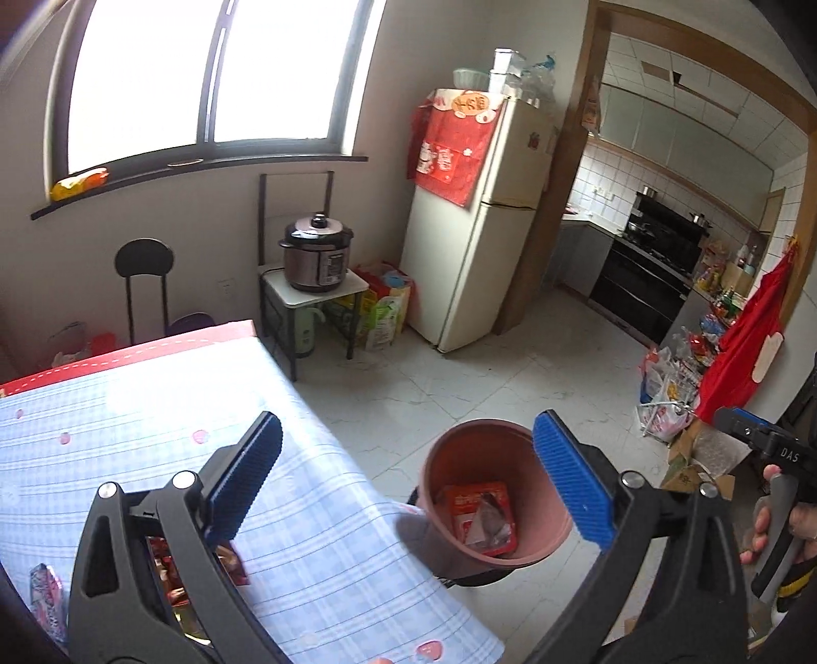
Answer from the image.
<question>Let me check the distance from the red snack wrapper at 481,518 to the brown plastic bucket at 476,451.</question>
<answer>12.6 cm</answer>
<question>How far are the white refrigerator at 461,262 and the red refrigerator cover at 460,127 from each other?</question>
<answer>65.4 cm</answer>
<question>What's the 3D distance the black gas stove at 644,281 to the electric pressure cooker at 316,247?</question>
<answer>280.4 cm</answer>
